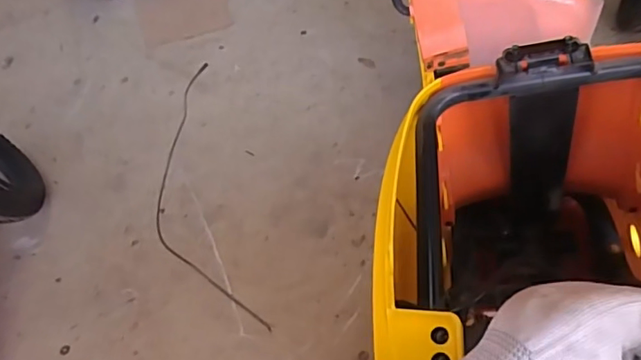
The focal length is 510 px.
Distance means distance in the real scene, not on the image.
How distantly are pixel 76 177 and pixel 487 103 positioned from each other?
0.942m

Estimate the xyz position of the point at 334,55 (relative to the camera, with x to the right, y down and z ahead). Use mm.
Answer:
(38, -332, 1364)

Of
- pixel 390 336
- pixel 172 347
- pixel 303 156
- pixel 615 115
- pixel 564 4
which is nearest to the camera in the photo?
pixel 390 336

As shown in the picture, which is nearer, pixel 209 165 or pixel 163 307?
pixel 163 307

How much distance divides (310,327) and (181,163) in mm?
481

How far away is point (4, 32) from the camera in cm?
153.7

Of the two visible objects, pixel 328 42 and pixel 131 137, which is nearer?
pixel 131 137

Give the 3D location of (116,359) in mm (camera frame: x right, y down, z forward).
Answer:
(-362, 319, 913)

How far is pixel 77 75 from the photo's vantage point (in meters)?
1.383

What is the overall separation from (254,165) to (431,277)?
0.825m

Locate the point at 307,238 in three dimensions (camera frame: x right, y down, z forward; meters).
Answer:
(-0.028, 0.120, 1.056)

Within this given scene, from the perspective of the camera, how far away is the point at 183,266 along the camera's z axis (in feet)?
3.366

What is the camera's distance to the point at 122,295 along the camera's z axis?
1003 mm

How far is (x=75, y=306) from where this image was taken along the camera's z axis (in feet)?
3.163

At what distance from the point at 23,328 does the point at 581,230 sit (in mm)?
973

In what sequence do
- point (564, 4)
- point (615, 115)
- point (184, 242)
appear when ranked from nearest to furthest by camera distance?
point (615, 115)
point (564, 4)
point (184, 242)

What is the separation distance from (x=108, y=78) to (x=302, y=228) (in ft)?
2.252

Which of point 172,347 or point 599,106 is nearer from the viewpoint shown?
point 599,106

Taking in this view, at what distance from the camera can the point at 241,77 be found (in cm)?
134.4

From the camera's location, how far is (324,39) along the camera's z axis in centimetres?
141.1

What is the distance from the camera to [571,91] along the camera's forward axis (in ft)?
1.478

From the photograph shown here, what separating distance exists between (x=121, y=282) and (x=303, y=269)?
1.184ft

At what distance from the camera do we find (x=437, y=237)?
39.1 centimetres
